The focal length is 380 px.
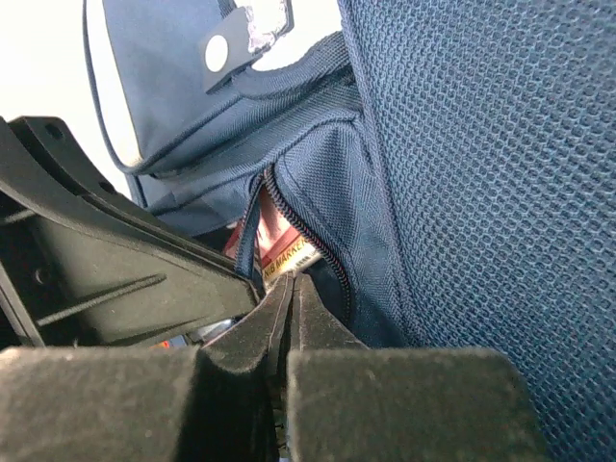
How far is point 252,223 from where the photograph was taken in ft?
0.509

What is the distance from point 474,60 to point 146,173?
0.184 m

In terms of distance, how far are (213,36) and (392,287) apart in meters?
0.129

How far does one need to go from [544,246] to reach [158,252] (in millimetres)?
120

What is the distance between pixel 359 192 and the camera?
0.433ft

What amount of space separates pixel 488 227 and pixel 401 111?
39 millimetres

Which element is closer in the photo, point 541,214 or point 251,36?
point 541,214

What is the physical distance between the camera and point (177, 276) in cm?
14.3

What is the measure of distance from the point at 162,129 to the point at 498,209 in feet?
0.555

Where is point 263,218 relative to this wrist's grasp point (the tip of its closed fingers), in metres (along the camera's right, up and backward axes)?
(-0.015, 0.024, -0.015)

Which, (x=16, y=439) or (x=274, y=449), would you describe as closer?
(x=16, y=439)

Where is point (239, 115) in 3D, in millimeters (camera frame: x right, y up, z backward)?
(-31, 49, -166)

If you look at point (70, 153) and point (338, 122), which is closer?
point (338, 122)

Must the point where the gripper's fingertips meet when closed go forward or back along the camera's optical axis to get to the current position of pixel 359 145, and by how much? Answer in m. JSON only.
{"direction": "back", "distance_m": 0.023}

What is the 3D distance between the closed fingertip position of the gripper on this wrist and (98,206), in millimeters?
82

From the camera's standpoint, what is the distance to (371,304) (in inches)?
5.47

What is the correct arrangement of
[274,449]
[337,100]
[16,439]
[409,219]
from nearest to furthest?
[16,439]
[274,449]
[409,219]
[337,100]

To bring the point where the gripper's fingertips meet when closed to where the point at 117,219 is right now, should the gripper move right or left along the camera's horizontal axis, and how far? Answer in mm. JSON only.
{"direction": "left", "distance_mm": 68}

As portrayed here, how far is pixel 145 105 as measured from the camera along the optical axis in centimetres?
20.4

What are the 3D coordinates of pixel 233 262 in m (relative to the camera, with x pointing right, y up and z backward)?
(-0.031, -0.013, -0.150)

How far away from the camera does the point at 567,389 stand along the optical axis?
3.33 inches

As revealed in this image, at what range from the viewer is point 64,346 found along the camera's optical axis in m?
0.147

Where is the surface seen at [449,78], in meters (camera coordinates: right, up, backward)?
(0.034, 0.038, -0.098)

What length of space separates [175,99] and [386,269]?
136mm

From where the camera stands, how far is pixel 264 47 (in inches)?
5.84

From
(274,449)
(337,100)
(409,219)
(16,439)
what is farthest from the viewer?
(337,100)

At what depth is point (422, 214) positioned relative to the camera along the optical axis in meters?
0.108
